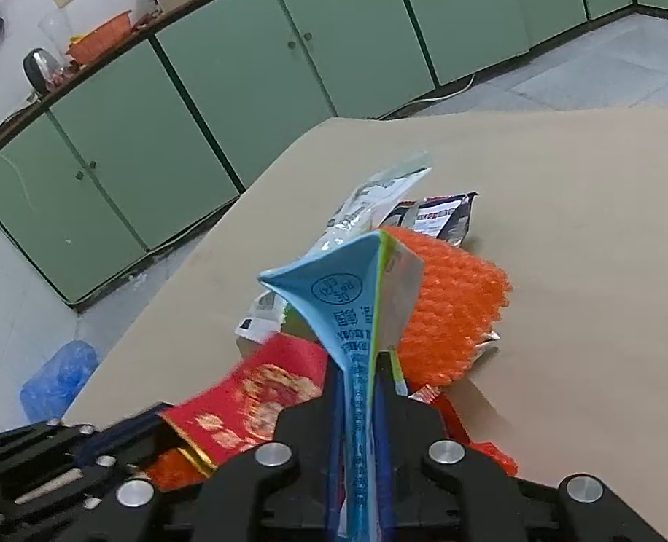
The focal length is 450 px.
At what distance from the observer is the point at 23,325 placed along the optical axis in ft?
4.41

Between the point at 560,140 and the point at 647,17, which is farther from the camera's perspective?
the point at 647,17

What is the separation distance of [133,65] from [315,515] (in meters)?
1.56

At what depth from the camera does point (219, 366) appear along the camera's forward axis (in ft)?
1.12

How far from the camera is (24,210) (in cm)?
138.0

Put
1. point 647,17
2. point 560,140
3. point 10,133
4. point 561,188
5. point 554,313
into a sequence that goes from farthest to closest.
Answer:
1. point 647,17
2. point 10,133
3. point 560,140
4. point 561,188
5. point 554,313

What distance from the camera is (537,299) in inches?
10.22

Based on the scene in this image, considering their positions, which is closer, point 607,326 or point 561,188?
point 607,326

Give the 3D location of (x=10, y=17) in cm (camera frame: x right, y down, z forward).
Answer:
(-145.4, -109.0, 135.1)

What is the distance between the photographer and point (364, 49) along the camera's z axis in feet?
4.92

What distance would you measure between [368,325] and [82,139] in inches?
62.47

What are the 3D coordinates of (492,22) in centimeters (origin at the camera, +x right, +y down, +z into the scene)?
(64.0, -101.4, 154.4)

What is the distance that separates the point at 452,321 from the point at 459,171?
0.818 ft

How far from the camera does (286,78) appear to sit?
4.842 ft

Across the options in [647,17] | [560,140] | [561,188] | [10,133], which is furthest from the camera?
[647,17]

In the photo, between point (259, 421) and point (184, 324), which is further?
point (184, 324)

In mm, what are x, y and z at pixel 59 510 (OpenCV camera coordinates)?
(-111, 97, 136)

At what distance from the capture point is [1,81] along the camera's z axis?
1.47 metres

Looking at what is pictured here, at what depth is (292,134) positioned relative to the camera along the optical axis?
1.60 metres

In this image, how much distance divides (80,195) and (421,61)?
138.5cm

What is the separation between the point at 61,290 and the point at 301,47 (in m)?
1.34

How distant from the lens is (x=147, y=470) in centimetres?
18.9

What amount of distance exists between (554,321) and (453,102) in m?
1.62
